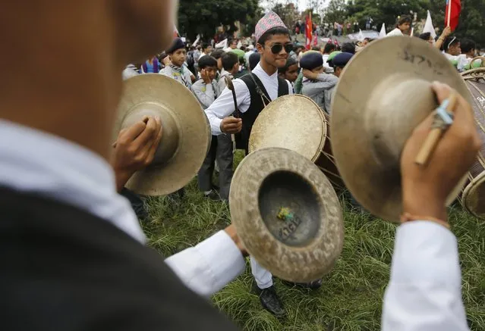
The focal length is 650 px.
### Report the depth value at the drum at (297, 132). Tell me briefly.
Roughly 3.28 m.

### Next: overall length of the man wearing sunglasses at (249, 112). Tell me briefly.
1.63 m, roughly.

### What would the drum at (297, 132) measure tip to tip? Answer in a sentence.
I'd put the drum at (297, 132) at 0.57 m.

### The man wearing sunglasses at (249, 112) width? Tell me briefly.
0.49 m, roughly.

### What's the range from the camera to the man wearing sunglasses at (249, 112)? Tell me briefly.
Around 3.58 m.

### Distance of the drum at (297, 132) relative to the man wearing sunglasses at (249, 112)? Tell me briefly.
Straight line: 0.40 m.

